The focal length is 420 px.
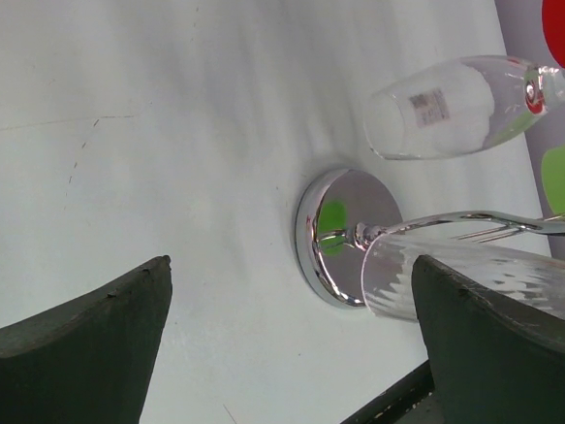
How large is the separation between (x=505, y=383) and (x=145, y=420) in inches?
11.06

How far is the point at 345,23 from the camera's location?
1.579 ft

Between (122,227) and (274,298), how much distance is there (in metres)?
0.145

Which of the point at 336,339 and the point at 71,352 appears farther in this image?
the point at 336,339

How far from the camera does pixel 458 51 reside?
63.4cm

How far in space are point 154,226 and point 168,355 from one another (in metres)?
0.096

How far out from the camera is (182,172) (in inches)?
13.26

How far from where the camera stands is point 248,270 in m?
0.361

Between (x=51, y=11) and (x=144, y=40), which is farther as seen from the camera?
(x=144, y=40)

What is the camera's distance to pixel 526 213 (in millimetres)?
707

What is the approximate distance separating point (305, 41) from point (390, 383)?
0.380 metres

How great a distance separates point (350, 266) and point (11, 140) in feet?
0.976

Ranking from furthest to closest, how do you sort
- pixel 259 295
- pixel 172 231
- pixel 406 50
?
pixel 406 50 → pixel 259 295 → pixel 172 231

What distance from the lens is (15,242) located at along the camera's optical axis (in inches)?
10.39

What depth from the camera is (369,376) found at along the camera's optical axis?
0.433 metres

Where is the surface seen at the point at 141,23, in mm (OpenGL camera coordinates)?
(-112, 149, -331)

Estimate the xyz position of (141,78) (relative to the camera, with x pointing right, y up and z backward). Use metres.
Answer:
(-0.109, 0.104, -0.326)

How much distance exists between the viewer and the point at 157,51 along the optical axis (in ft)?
1.106

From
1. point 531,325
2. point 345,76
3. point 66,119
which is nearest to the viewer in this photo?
point 531,325

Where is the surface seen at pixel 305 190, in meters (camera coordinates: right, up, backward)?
(0.023, 0.021, -0.412)

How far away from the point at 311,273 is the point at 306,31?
0.253 metres

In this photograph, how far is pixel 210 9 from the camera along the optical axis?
0.373 metres

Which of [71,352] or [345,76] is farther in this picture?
[345,76]
